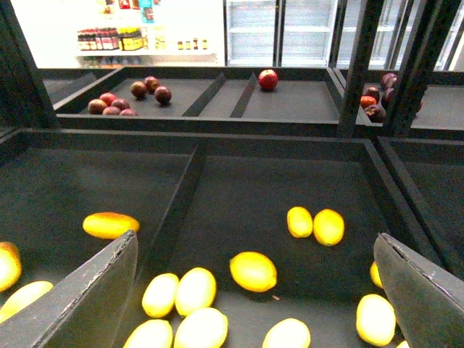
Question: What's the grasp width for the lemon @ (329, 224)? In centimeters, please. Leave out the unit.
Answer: 6.4

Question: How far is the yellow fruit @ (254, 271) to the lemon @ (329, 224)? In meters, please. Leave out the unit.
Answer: 0.210

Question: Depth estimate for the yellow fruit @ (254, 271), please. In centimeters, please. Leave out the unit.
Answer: 53.9

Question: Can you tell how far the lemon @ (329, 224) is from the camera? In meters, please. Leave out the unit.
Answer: 0.633

